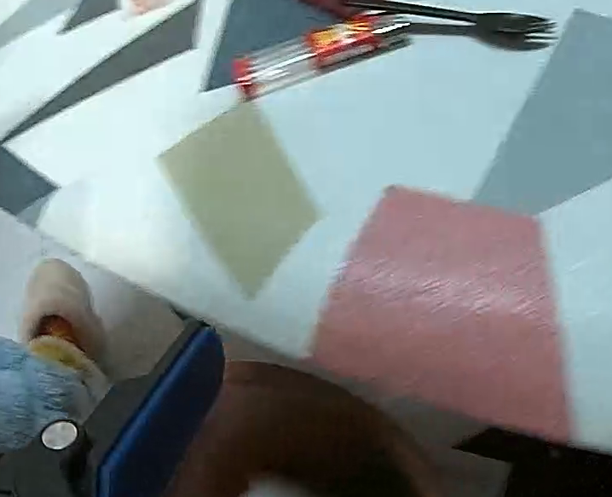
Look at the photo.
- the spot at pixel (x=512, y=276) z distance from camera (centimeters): 15.3
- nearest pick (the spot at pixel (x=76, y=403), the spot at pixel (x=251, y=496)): spot at pixel (x=251, y=496)
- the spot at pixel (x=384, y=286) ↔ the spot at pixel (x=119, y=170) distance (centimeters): 13.7
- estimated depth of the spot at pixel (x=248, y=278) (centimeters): 18.4
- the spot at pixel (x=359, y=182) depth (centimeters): 19.0
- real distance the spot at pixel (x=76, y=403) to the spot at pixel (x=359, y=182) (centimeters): 50.4
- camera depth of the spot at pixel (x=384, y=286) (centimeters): 16.6
